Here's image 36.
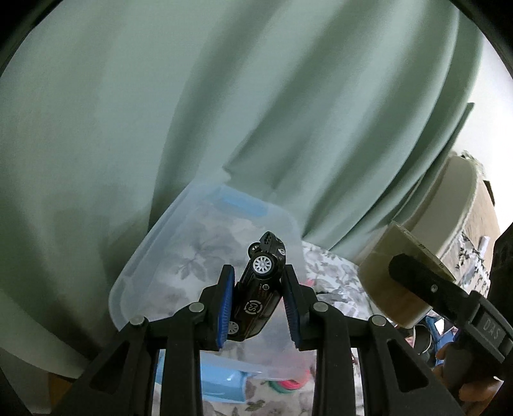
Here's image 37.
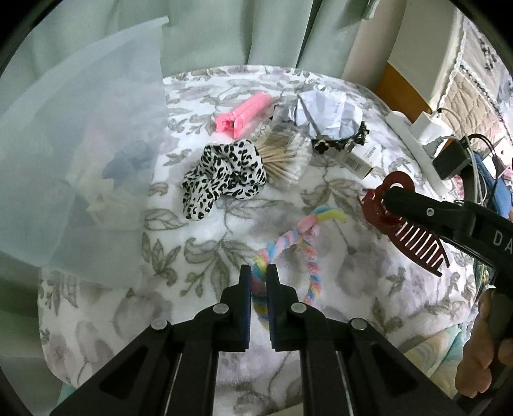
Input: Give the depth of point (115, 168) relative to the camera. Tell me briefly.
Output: Roughly 11.4 cm.
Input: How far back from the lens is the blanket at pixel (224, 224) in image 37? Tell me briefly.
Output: About 17.9 cm from the camera.
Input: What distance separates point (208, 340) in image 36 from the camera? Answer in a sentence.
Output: The camera is 6.3 cm from point (208, 340) in image 36.
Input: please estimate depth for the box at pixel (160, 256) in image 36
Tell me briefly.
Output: 22.2 cm or so.
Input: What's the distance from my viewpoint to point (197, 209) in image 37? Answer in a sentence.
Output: It's 14.4 cm away.
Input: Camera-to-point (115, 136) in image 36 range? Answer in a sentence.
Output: That's 20.2 cm.
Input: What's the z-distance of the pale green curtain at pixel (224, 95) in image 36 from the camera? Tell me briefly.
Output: 34.3 cm from the camera.
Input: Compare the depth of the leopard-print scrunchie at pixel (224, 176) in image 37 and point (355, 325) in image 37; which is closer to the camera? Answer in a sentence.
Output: Pretty sure it's point (355, 325) in image 37.
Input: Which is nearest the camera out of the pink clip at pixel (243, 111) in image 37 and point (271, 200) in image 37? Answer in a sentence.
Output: I'd say point (271, 200) in image 37.
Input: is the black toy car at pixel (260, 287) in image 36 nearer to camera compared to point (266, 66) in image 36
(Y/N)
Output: Y
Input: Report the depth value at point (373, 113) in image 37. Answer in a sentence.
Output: The depth is 30.6 cm.
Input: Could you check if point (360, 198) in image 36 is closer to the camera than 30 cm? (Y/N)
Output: N
